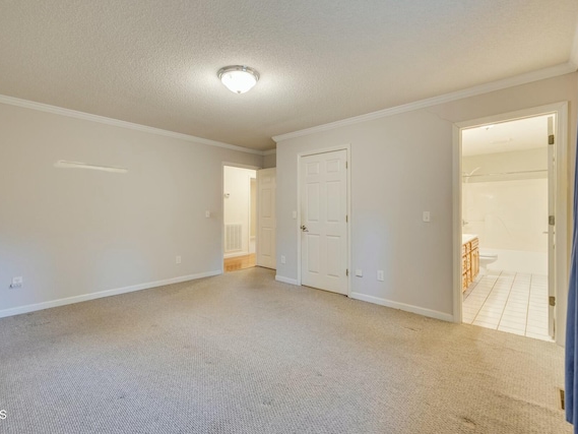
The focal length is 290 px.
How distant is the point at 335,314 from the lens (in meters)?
3.31

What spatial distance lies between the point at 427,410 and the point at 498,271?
522 cm

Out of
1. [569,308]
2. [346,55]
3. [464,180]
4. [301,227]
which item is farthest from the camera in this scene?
[464,180]

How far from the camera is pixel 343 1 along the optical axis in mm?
1706

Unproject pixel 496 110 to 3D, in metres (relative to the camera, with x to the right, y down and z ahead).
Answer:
(2.01, -1.04, 2.88)

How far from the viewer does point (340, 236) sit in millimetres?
4058

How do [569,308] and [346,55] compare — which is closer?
[569,308]

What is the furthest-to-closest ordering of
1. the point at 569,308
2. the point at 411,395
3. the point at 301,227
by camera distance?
the point at 301,227
the point at 411,395
the point at 569,308

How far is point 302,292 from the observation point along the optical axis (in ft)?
13.7

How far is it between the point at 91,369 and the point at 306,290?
2.79 meters

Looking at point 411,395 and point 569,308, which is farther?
point 411,395

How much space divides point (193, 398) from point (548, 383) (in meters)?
2.40

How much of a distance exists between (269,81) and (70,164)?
270 centimetres

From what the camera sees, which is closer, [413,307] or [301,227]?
[413,307]

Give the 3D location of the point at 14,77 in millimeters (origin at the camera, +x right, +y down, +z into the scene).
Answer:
(-2515, -1274, 2541)

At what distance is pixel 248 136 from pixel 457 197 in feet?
10.4

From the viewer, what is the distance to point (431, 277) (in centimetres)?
327

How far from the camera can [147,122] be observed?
395 centimetres

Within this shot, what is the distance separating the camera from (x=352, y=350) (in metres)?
2.47

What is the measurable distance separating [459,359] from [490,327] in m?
0.96

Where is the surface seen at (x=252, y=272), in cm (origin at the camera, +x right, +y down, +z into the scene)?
(-70, 106, 541)

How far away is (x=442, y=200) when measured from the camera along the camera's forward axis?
10.4 ft

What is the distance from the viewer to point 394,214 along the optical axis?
3534 millimetres
